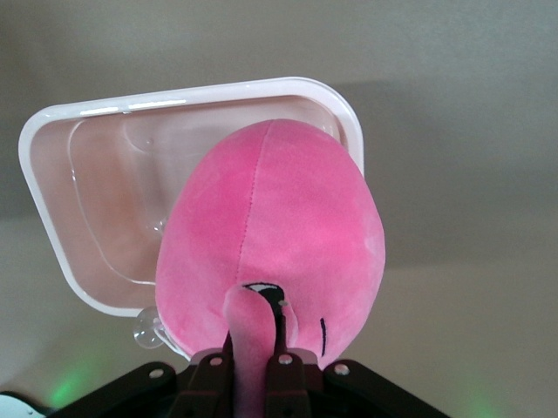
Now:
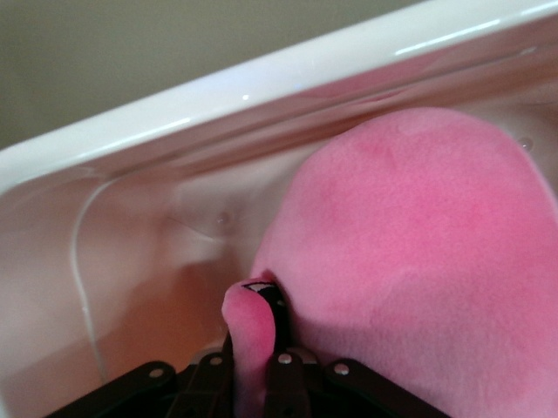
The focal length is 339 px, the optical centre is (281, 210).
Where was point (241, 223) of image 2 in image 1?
[159, 145]
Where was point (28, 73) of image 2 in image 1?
[40, 38]
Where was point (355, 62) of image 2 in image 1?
[159, 104]
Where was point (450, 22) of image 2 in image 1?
[184, 99]
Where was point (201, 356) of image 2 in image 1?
on the gripper
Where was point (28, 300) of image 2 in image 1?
[51, 164]
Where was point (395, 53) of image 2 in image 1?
[170, 104]
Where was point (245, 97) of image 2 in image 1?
[128, 108]
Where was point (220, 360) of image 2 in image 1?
on the gripper
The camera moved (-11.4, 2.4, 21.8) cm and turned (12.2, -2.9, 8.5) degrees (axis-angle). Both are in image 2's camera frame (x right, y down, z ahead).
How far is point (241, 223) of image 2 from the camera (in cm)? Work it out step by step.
Match in image 1: (159, 145)
Lens distortion: small
With the camera's turn undone = (159, 145) rotated by (-12.2, 2.9, -8.5) degrees = (177, 235)
Parallax in x = 177 - 241 = -64 px
Pixels from centre = 177 - 281 = -104 px
Depth = (focal length · move right - pixels from centre · move ahead) / parallax = (339 · (-11.4) - (-104) · 21.8) / (-64) = (-3864.6 - (-2267.2)) / (-64) = -1597.4 / (-64) = 25.0 cm
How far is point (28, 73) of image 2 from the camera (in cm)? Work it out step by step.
Match in image 1: (40, 38)
Lens distortion: small
With the camera's turn undone = (40, 38) rotated by (-12.2, 2.9, -8.5) degrees = (65, 156)
Parallax in y = 156 - 73 = 83 px
Pixels from centre = 156 - 210 = -54 px
Depth = (focal length · move down - pixels from centre · move ahead) / parallax = (339 · 2.4 - (-54) · 21.8) / 83 = (813.6 - (-1177.2)) / 83 = 1990.8 / 83 = 24.0 cm
